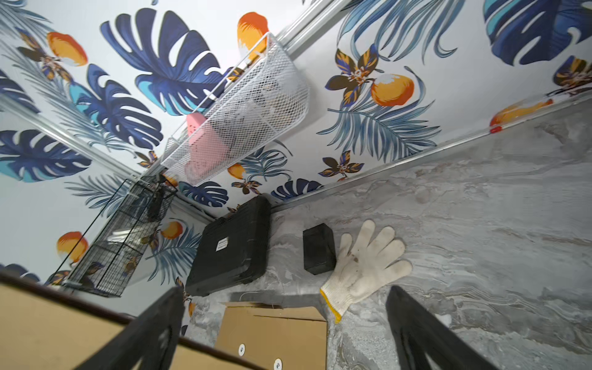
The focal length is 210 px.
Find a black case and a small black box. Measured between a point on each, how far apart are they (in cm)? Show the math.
Black case: at (233, 247), depth ~ 71.2 cm
Small black box: at (318, 248), depth ~ 51.9 cm
Difference in the image plane ~ 26.8 cm
Depth difference = 71.2 - 51.9 = 19.3 cm
Straight-line distance = sqrt(difference in the image plane**2 + depth difference**2) = sqrt(26.8**2 + 19.3**2) = 33.0 cm
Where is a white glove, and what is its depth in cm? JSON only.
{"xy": [364, 259], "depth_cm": 46.8}
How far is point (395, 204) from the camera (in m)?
0.498
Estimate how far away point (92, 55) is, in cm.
47.3
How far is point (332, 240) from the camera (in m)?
0.543
